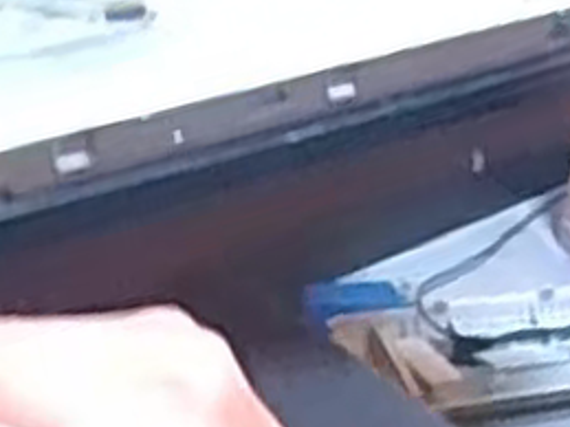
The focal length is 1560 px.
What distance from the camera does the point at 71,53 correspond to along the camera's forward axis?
0.423 meters

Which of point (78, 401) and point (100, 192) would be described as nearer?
point (78, 401)

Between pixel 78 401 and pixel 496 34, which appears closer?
pixel 78 401

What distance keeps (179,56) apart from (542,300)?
1140mm

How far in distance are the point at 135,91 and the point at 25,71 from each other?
0.032m

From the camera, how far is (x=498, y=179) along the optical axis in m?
1.723

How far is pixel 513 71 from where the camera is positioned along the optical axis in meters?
0.468

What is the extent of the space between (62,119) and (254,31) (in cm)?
7.9

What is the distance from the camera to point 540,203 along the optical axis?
5.710 ft

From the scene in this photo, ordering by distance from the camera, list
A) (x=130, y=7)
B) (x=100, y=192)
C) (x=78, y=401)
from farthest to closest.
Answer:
(x=130, y=7), (x=100, y=192), (x=78, y=401)

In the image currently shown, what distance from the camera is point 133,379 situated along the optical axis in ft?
0.874

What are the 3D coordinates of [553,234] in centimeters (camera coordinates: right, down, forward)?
(29.3, 2.3, 169.8)

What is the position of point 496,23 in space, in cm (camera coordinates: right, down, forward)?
(6.2, -5.6, 45.8)

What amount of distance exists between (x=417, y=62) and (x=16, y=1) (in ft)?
0.382

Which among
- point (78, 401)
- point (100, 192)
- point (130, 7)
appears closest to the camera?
point (78, 401)

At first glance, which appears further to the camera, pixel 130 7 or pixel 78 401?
pixel 130 7

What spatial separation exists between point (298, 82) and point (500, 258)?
1297mm

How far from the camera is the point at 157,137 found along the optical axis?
0.396m

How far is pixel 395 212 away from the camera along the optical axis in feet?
5.658

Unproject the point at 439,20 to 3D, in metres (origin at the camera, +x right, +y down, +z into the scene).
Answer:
(0.045, -0.056, 0.453)

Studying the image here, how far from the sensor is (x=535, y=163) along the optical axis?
1.723m

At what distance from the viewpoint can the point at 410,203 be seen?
173.1 cm

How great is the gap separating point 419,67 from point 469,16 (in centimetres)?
2.6
